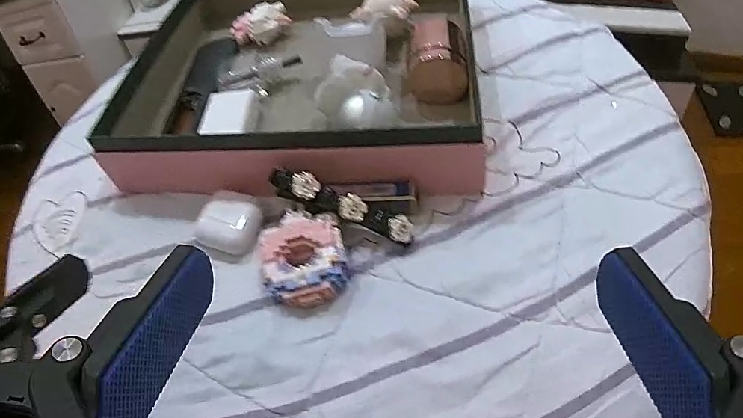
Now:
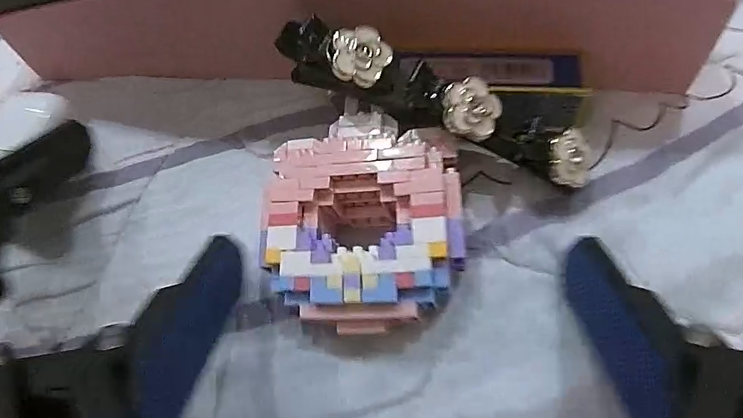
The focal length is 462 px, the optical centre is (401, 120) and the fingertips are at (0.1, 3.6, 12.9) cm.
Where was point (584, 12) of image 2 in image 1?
[414, 160]
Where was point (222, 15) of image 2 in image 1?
[238, 166]
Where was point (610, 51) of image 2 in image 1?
[429, 177]
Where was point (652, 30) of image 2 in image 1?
[450, 165]
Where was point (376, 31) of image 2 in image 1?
[312, 174]
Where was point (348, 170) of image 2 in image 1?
[294, 236]
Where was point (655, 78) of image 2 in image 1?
[455, 188]
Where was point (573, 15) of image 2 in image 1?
[409, 161]
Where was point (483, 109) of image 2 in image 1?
[357, 208]
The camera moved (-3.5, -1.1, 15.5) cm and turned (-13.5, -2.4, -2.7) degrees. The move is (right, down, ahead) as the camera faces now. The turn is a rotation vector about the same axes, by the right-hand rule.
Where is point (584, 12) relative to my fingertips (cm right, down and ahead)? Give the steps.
Same point in image 1: (414, 160)
Lens distortion: too large to triangulate
Depth ~ 11.7 cm
Right of the camera ~ 5.0 cm
Down from the camera ~ -3.0 cm
From the fingertips = (right, down, depth) - fingertips = (5.0, -3.0, 11.7) - (0.1, 3.6, 12.9) = (4.9, -6.6, -1.2) cm
Between the fingers? no
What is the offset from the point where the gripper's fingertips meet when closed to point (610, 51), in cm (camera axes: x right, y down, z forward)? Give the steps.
Same point in image 1: (429, 177)
Lens distortion: too large to triangulate
Depth ~ 12.7 cm
Right of the camera ~ 6.2 cm
Down from the camera ~ -2.1 cm
From the fingertips = (right, down, depth) - fingertips = (6.2, -2.1, 12.7) - (0.1, 3.6, 12.9) = (6.1, -5.7, -0.2) cm
Between the fingers? no
